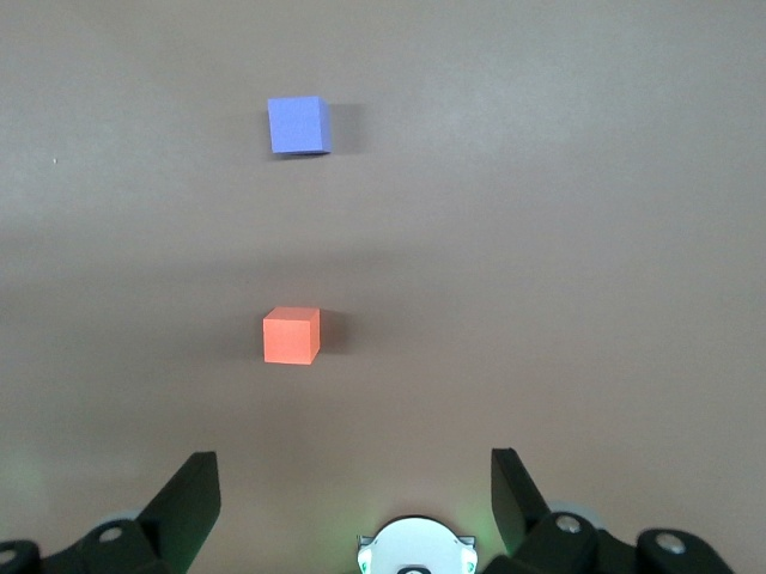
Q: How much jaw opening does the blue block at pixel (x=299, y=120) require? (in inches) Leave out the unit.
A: 2.7
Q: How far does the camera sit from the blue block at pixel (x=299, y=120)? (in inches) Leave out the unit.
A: 21.0
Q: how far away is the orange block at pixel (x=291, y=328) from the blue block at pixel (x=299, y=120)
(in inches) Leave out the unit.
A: 10.1
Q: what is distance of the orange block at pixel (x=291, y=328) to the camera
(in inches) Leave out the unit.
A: 23.6
